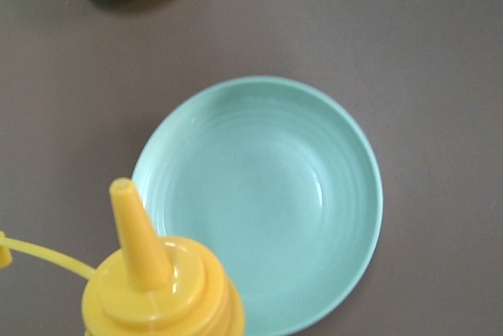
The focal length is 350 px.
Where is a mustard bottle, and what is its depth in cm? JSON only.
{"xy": [163, 318], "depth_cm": 8.8}
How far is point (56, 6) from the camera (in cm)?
41.6
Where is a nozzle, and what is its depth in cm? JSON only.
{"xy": [149, 266], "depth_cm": 9.2}
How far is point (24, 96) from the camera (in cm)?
41.0
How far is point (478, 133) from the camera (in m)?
0.239
